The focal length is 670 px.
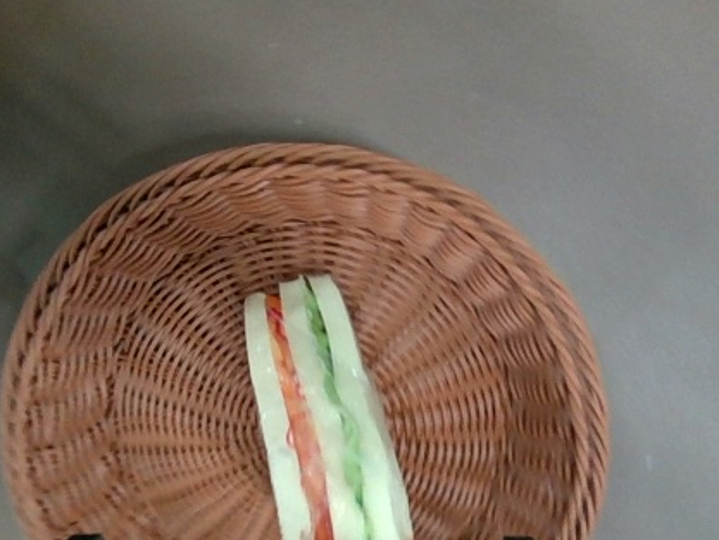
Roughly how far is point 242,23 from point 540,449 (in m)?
0.259

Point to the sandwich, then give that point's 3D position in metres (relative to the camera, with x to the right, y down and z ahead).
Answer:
[325,445], at (-0.014, 0.073, 0.270)

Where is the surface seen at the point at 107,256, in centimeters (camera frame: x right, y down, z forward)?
(-11.7, -0.6, 31.2)

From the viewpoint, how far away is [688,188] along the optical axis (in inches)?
13.54

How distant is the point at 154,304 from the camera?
0.348 meters

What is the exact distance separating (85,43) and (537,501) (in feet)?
1.061

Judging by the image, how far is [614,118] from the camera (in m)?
0.340

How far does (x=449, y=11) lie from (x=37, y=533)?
12.99 inches

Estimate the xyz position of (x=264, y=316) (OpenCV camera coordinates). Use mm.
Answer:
(-45, 22, 315)

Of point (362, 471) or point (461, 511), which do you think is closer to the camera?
point (362, 471)

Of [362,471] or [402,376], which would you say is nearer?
[362,471]

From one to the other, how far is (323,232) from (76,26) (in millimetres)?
159

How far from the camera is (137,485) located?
14.31 inches

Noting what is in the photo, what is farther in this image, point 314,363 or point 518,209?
point 518,209

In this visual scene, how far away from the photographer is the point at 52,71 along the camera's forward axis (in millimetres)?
345

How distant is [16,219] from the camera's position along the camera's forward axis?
0.356 metres

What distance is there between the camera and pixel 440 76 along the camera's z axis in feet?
1.116

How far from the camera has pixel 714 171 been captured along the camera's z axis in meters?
0.342
